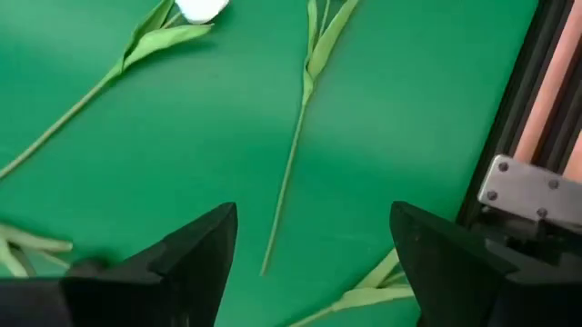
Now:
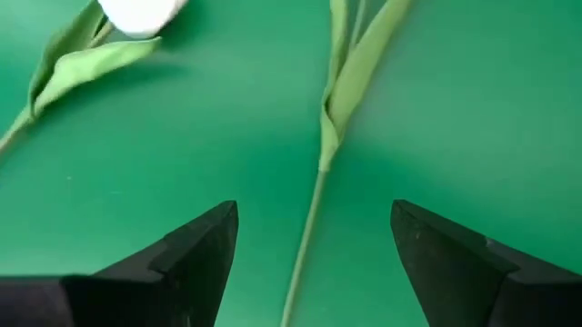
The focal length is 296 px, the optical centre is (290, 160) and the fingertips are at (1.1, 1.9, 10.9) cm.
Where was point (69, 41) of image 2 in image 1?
[149, 22]
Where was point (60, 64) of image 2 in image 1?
[147, 37]
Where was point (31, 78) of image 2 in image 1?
[125, 45]
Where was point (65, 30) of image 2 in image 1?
[149, 15]
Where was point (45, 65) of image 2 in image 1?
[134, 38]
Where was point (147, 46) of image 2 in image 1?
[205, 28]
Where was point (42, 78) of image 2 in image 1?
[131, 46]
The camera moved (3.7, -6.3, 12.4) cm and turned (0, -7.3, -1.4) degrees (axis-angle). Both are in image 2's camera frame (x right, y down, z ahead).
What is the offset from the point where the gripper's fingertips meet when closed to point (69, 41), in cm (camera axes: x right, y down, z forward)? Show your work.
In image 1: (149, 22)
Lens distortion: small
With the camera's turn undone = (149, 22) rotated by (0, 7.3, 1.4) degrees = (196, 26)
Shift in x = 196 - 69 = 127 px
Pixels from centre = 196 - 290 = -94 px
Depth = (focal length * move right - pixels from centre * move ahead) / shift = (296 * 3.7 - (-94) * 12.4) / 127 = (1095.2 - (-1165.6)) / 127 = 2260.8 / 127 = 17.8 cm
Right of the camera ≈ -13.4 cm
Down from the camera ≈ -7.3 cm
From the fingertips = (right, down, depth) - fingertips = (-13.4, -7.3, 17.8) - (1.1, 1.9, 10.9) = (-14.5, -9.2, 6.9) cm
Would the fingertips close on that exact spot? no
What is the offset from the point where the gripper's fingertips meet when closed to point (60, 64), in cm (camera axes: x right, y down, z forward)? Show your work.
In image 1: (147, 37)
Lens distortion: small
With the camera's turn undone = (147, 37) rotated by (0, 7.3, 1.4) degrees = (194, 40)
Shift in x = 194 - 60 = 134 px
Pixels from centre = 194 - 290 = -96 px
Depth = (focal length * move right - pixels from centre * move ahead) / shift = (296 * 3.7 - (-96) * 12.4) / 134 = (1095.2 - (-1190.4)) / 134 = 2285.6 / 134 = 17.1 cm
Right of the camera = (x - centre x) * depth / focal length = (60 - 290) * 17.1 / 296 = -13.3 cm
Down from the camera = (y - centre y) * depth / focal length = (64 - 160) * 17.1 / 296 = -5.5 cm
From the fingertips = (right, down, depth) - fingertips = (-13.3, -5.5, 17.1) - (1.1, 1.9, 10.9) = (-14.4, -7.4, 6.2) cm
Would the fingertips close on that exact spot? no
